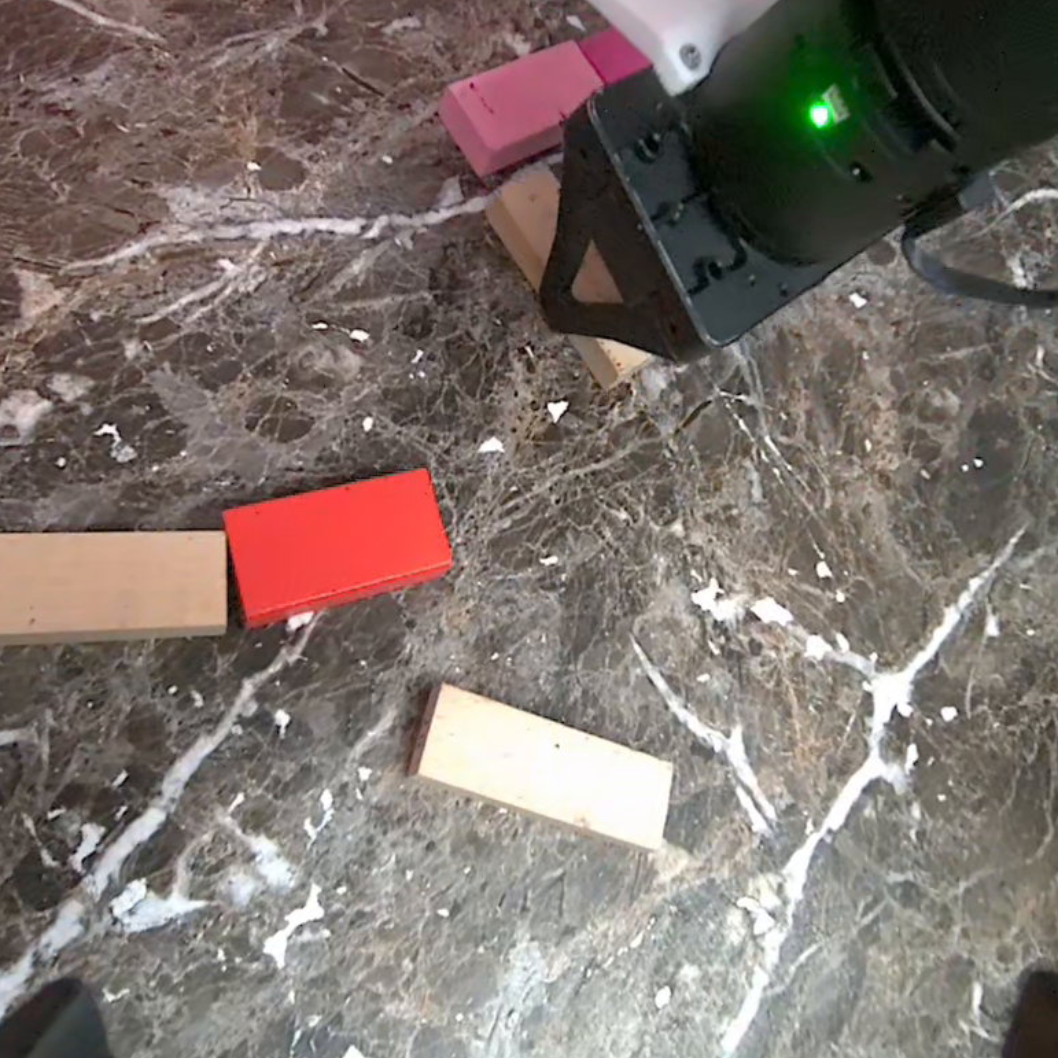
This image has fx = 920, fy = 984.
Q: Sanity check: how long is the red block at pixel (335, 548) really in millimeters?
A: Approximately 61 mm
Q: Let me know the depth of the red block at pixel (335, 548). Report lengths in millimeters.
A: Approximately 263 mm
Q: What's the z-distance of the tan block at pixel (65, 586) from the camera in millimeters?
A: Approximately 236 mm
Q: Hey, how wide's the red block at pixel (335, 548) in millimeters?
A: Approximately 32 mm
